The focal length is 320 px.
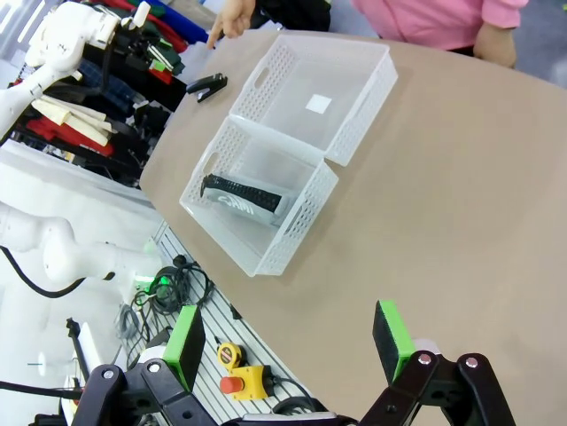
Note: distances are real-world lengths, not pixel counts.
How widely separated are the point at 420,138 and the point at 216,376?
71.0 cm

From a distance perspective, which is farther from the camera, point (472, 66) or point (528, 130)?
point (472, 66)

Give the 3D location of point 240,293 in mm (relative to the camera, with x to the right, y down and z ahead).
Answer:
(-81, 138, 587)

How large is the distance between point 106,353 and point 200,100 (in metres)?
1.508

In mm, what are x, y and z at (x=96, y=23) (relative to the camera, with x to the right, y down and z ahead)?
(-445, -464, 569)

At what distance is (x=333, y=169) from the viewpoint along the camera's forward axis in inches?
21.06

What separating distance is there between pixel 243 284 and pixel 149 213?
5.570ft

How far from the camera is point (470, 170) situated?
39.3 cm

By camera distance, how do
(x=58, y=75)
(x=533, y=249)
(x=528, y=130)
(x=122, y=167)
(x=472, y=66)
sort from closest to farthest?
(x=533, y=249)
(x=528, y=130)
(x=472, y=66)
(x=58, y=75)
(x=122, y=167)

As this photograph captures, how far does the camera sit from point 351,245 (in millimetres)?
478

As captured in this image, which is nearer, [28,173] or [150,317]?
[150,317]

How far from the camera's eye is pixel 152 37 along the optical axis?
70.7cm

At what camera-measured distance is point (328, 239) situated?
50.7 centimetres

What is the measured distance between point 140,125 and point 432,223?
320.0 centimetres

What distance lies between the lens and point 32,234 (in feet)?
2.121

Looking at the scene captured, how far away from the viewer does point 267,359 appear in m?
0.674

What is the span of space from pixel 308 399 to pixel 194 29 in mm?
1923

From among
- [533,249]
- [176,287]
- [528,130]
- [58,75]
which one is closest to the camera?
[533,249]

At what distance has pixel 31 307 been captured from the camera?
1.192 metres

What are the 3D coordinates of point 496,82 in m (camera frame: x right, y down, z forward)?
(0.330, -0.211, 0.391)

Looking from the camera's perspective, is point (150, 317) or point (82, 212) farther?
point (82, 212)

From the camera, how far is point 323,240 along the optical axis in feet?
1.677

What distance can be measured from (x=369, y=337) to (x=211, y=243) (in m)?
0.394
